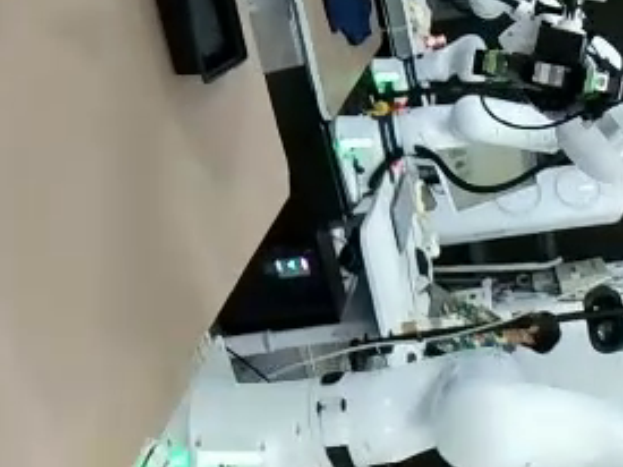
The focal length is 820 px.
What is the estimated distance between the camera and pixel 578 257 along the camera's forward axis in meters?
5.087

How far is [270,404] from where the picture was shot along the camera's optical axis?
0.911 metres

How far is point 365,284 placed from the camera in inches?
84.46

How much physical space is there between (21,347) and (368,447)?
53.3 cm

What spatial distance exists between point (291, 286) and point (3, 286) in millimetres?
2330

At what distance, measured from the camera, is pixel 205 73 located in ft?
2.339

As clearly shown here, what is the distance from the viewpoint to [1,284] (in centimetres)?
42.3

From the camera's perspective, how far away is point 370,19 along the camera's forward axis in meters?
2.507

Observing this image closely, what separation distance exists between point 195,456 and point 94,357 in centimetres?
41.3

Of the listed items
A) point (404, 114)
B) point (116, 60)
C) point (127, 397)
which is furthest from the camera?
point (404, 114)

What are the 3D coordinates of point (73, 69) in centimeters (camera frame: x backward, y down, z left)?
(-53.9, -11.4, 16.2)

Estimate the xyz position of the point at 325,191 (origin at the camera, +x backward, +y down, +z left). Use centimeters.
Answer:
(-188.0, -9.7, -3.0)

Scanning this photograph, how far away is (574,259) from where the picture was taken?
16.782ft

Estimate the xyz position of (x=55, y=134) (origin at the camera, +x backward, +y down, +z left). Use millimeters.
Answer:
(-507, -65, 164)

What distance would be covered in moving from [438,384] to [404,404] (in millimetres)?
43

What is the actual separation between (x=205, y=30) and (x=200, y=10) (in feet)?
0.066

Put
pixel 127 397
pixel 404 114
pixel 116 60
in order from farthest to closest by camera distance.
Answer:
pixel 404 114, pixel 116 60, pixel 127 397

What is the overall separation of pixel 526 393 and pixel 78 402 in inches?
19.88

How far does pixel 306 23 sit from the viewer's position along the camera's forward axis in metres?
1.804

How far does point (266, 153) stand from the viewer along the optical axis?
3.072 ft

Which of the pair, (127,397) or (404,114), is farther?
(404,114)

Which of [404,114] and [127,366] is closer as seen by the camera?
[127,366]
